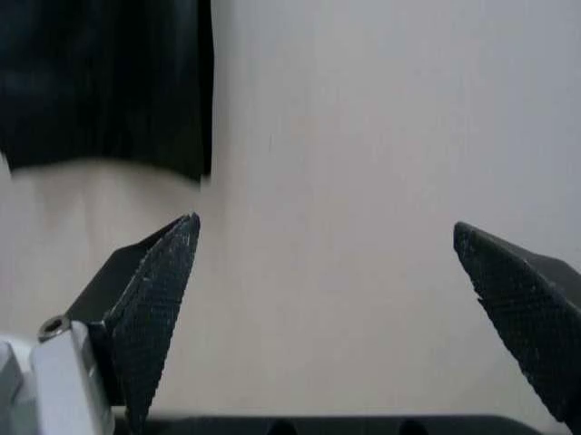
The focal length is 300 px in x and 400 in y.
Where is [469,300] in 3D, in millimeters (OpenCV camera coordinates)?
(320, 106, 511)

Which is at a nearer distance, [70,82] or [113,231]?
[70,82]

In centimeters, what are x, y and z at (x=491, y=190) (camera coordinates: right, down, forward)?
(33.1, -3.6, 47.2)

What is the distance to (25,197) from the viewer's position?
45.4cm

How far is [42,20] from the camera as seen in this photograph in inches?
13.80

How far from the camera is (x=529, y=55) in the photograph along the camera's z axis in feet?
1.414

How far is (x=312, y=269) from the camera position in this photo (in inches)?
19.37

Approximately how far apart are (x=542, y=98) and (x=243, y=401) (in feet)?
2.044

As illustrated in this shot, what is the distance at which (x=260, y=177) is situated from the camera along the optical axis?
18.02 inches

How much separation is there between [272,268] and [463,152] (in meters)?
0.334

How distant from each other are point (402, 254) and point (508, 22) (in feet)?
0.979

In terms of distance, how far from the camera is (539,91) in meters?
0.442

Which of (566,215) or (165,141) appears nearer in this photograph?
(165,141)

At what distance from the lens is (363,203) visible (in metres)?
0.471

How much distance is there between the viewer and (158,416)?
54.9 centimetres

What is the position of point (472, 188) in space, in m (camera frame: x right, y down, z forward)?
(0.298, -0.039, 0.470)

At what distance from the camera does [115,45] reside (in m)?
0.370

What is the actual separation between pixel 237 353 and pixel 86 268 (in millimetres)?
274

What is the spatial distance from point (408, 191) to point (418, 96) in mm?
110

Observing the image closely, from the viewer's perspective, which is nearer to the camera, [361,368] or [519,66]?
[519,66]

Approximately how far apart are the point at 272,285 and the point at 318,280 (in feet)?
0.252
